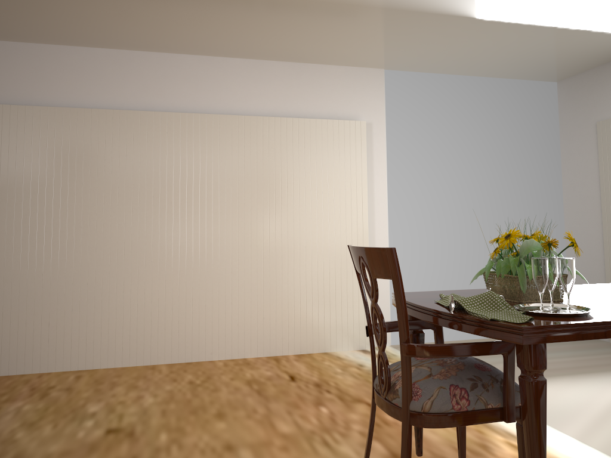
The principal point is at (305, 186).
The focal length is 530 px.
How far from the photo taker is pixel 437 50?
4.29 meters

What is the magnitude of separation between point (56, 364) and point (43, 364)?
0.09 metres

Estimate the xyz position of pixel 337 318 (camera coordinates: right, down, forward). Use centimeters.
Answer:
(27, 110, 439)

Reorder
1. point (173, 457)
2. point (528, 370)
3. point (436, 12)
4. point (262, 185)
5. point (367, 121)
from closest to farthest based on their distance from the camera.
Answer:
point (528, 370) < point (173, 457) < point (436, 12) < point (262, 185) < point (367, 121)

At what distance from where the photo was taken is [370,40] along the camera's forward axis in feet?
13.3

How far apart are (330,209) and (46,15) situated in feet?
8.33

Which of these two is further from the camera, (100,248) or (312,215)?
(312,215)

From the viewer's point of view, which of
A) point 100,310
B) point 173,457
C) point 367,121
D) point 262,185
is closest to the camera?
point 173,457

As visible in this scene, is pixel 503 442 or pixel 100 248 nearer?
pixel 503 442

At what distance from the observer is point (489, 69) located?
15.8ft

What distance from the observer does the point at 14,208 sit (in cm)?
384

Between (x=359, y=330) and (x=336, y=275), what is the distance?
19.8 inches

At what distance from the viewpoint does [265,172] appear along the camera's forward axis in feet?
14.2

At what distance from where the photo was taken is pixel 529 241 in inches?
65.1

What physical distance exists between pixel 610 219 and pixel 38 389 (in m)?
4.65

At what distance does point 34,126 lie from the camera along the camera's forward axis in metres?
3.92

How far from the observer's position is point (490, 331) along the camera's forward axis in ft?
4.30

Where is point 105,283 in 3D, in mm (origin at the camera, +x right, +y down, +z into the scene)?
(-1495, 725, 3950)

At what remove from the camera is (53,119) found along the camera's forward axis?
13.0 feet

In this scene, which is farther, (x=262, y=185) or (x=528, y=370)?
(x=262, y=185)

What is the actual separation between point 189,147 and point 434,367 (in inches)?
122

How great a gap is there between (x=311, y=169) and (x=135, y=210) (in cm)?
145

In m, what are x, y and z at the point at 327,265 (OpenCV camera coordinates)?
(0.18, 0.66, 4.40)
